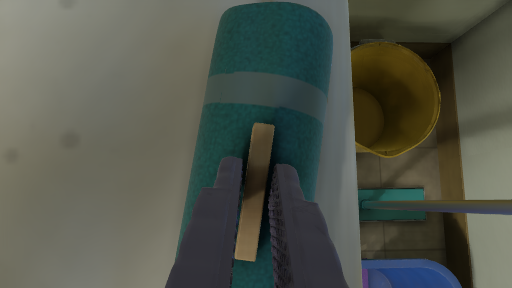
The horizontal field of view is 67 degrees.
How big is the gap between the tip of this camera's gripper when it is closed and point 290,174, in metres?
0.03

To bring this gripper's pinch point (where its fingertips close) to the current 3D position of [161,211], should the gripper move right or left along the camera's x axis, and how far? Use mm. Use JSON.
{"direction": "left", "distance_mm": 71}

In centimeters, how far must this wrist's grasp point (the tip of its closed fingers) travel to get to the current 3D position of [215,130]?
4.7

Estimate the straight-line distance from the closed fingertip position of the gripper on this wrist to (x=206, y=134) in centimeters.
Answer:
5.2

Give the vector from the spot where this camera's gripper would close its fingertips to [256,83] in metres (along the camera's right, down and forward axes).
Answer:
(0.000, -0.056, 0.023)

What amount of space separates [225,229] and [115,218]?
18.9cm

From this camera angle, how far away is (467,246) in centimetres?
106.8

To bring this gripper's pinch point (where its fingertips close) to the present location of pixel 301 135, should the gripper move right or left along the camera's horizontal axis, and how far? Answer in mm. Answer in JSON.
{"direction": "right", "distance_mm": 27}

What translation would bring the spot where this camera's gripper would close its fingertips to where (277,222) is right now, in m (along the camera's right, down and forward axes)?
(0.009, 0.011, -0.052)

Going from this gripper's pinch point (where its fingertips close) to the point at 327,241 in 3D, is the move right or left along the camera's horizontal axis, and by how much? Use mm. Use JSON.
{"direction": "right", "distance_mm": 24}

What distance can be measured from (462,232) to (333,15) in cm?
98.8

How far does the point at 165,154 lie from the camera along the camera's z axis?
0.30 meters

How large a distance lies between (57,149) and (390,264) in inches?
30.72

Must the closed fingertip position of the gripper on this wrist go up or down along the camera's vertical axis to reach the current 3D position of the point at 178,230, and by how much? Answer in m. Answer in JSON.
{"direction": "down", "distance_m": 0.045}

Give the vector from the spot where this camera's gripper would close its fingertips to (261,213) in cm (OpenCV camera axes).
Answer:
(0.3, 1.6, -0.5)

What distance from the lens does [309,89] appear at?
236 millimetres

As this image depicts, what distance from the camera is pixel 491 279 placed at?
97.5 centimetres

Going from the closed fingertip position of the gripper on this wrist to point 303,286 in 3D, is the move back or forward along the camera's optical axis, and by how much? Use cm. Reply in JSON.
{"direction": "back", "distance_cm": 10.2}

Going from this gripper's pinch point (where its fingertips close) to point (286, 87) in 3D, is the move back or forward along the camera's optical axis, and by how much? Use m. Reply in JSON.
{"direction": "forward", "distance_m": 0.022}

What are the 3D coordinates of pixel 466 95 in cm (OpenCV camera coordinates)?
(58.2, -13.4, 107.6)
